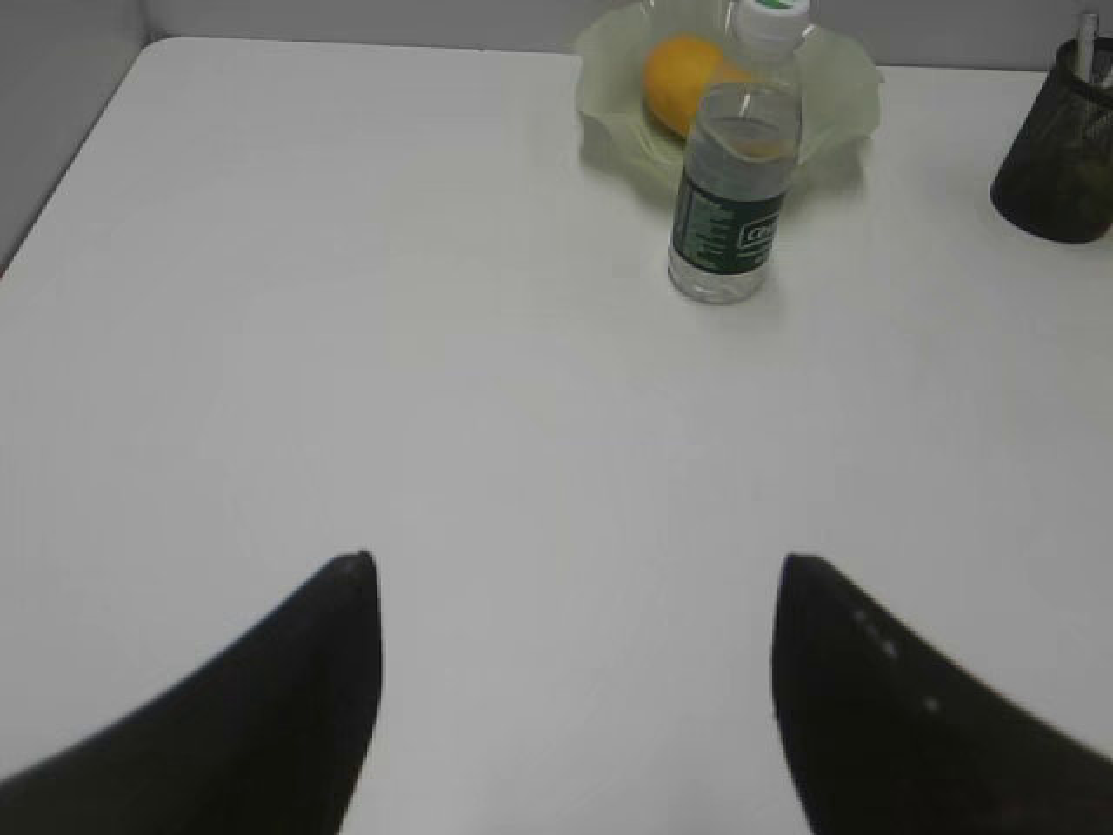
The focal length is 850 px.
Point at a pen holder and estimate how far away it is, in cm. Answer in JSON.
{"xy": [1053, 187], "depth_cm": 54.2}
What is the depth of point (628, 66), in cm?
61.7
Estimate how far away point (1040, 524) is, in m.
0.42
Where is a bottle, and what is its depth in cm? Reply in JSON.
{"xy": [743, 138], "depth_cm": 43.4}
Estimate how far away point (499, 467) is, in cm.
42.5
